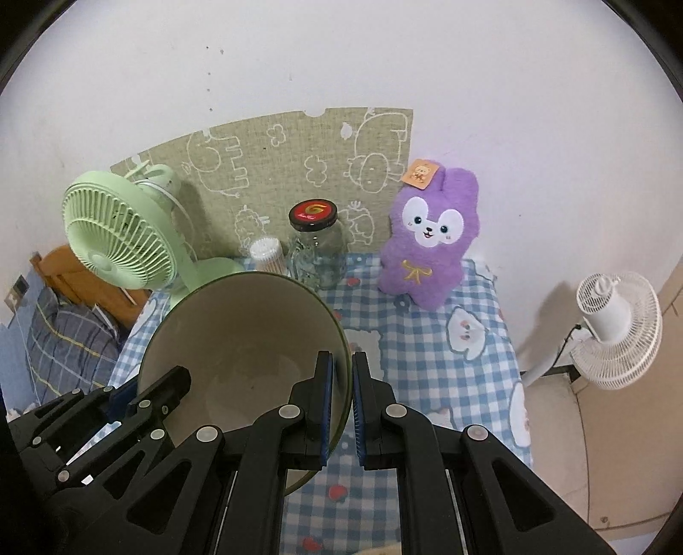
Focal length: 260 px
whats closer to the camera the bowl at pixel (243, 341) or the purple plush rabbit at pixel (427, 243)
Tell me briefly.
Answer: Closer: the bowl
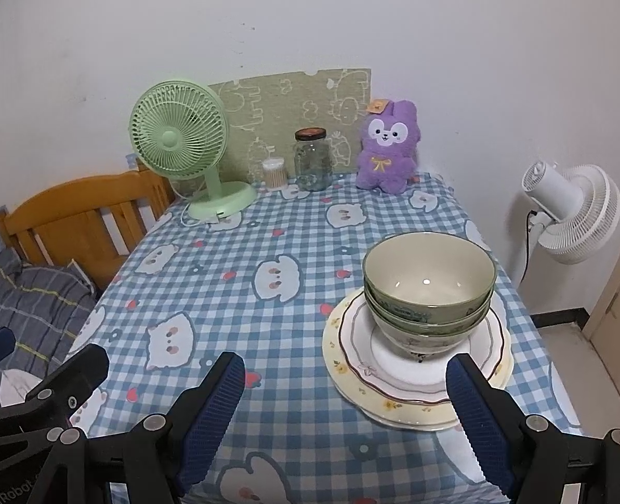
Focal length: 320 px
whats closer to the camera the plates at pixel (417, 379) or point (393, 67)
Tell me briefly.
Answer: Closer: the plates at pixel (417, 379)
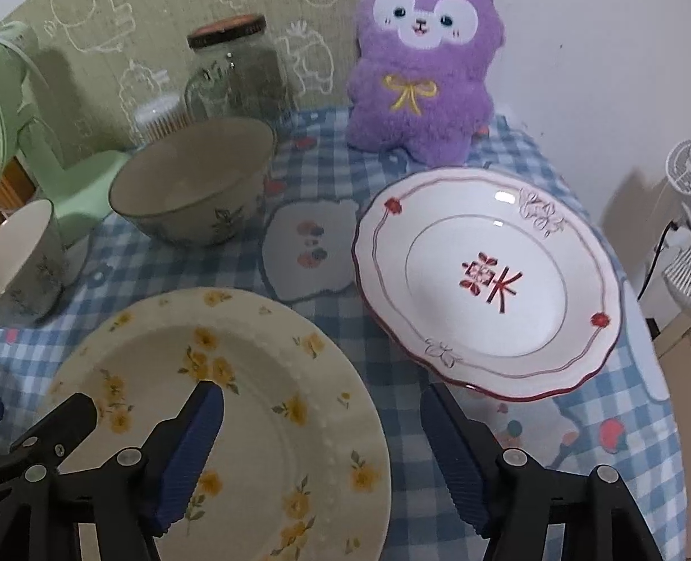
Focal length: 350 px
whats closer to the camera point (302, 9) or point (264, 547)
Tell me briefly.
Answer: Closer: point (264, 547)
